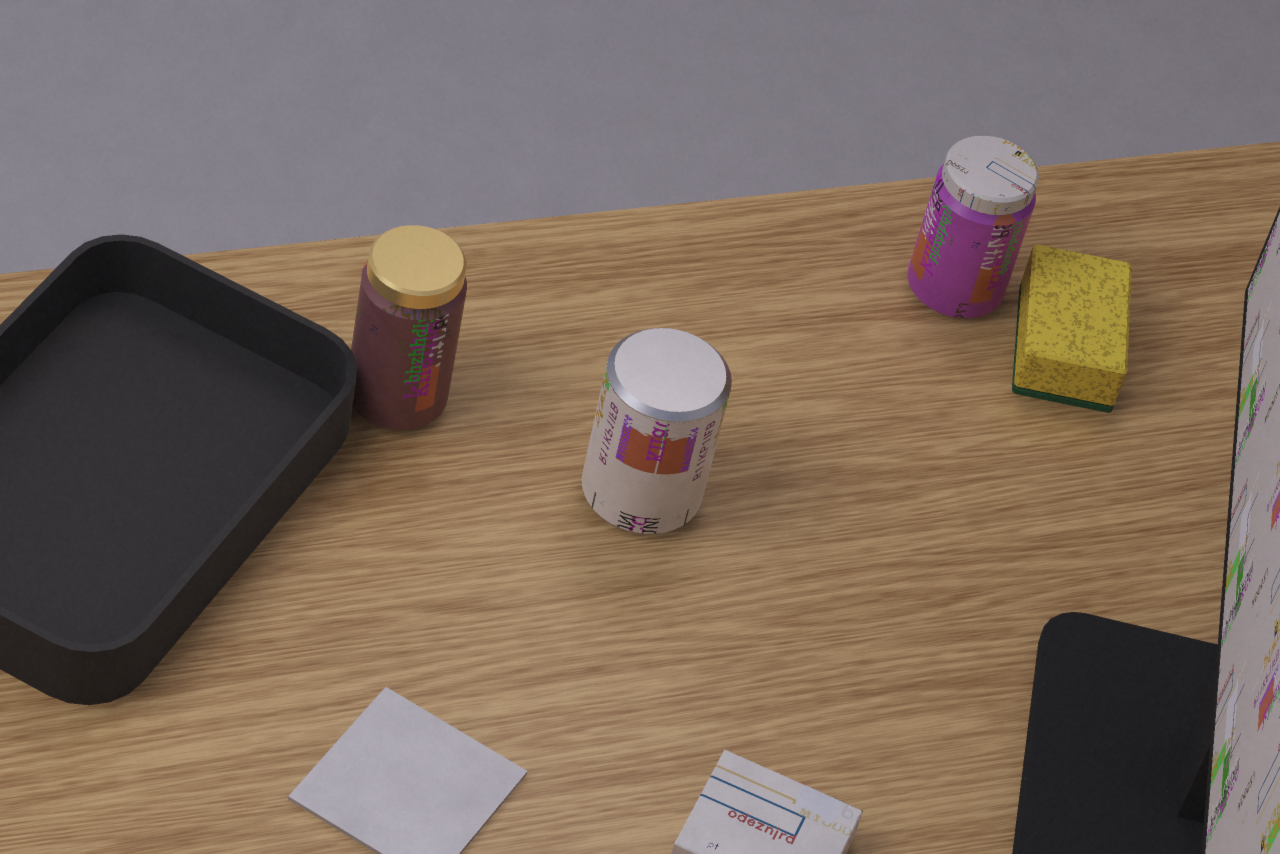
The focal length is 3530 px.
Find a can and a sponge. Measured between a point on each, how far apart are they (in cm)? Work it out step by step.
Can: pixel (655, 430), depth: about 204.4 cm
Sponge: pixel (1072, 328), depth: about 223.5 cm
Difference across the image: about 27.2 cm
Depth difference = 223.5 - 204.4 = 19.1 cm
Distance = sqrt(difference across the image^2 + depth difference^2) = sqrt(27.2^2 + 19.1^2) = 33.2 cm
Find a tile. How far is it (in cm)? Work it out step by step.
Position in the image: (407, 781)
Edges: (336, 742), (480, 829)
Span in the image = sqrt((480 - 336)^2 + (829 - 742)^2) = 168 px
Actual span: about 9.6 cm
Distance from the camera = focal length * actual span / span in the image = 3530 * 9.6 / 168 = 201.7 cm
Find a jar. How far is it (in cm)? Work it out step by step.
Position in the image: (408, 326)
Edges: (355, 320), (458, 334)
Span in the image = sqrt((458 - 355)^2 + (334 - 320)^2) = 104 px
Actual span: about 6.1 cm
Distance from the camera = focal length * actual span / span in the image = 3530 * 6.1 / 104 = 207.0 cm
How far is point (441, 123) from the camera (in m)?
3.267
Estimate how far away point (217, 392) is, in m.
2.135
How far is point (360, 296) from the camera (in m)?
2.083
